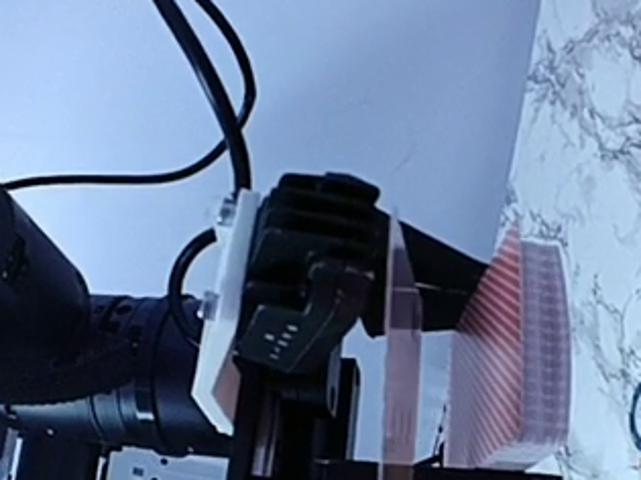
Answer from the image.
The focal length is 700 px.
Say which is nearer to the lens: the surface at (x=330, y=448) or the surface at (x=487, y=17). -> surface at (x=330, y=448)
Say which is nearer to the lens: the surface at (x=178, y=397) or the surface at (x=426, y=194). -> surface at (x=178, y=397)
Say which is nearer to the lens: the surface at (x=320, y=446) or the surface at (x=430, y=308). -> surface at (x=320, y=446)
